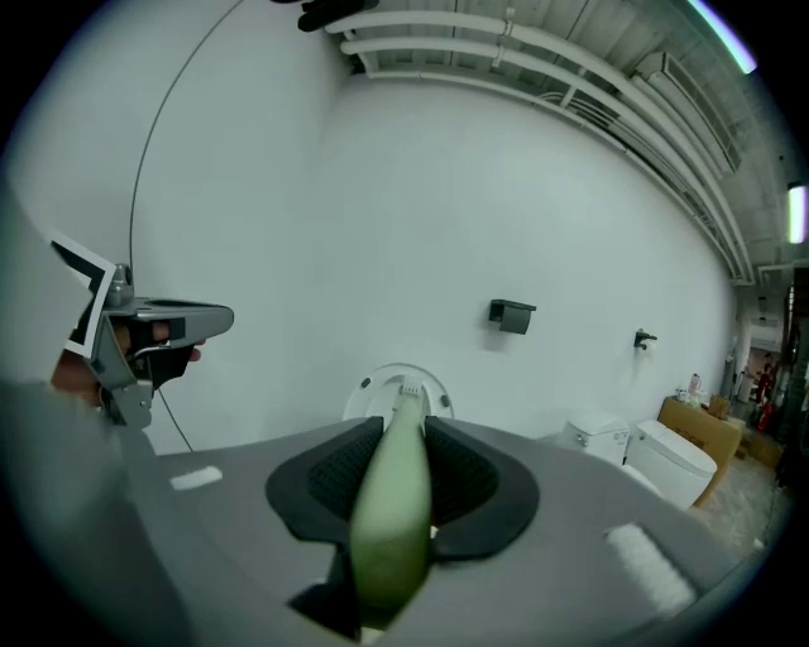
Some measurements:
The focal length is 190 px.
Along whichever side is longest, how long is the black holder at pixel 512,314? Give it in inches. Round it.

7

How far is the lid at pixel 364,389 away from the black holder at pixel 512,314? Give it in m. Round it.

0.64

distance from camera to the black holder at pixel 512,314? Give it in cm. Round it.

72

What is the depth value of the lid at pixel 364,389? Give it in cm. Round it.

59

